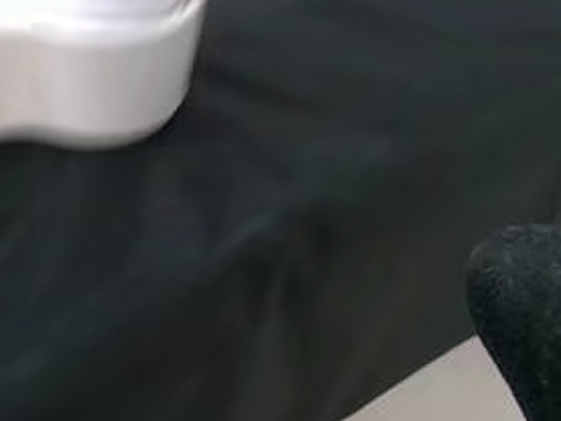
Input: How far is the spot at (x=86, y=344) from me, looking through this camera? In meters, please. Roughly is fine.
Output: 0.17
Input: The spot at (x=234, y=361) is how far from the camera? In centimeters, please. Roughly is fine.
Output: 20
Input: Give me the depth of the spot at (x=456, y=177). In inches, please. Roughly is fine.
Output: 10
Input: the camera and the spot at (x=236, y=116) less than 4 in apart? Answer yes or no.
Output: no
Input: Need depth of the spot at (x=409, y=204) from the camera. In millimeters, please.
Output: 236
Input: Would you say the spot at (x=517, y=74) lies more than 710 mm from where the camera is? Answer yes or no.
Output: no
